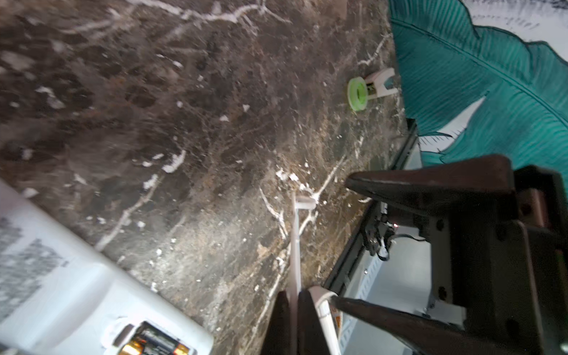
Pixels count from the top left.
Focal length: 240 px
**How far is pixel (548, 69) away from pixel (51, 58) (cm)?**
75.0

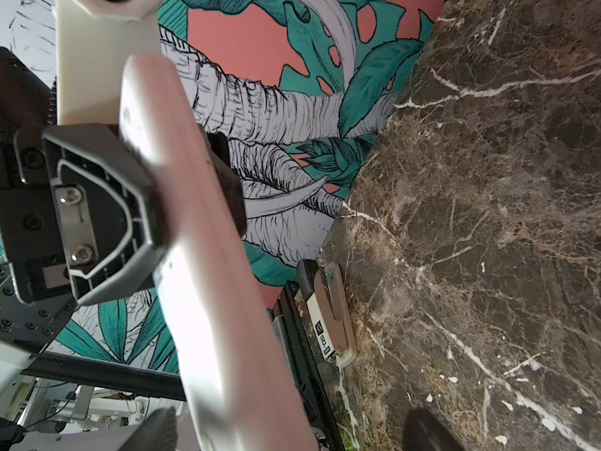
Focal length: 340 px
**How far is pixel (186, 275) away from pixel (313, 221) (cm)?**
56.3

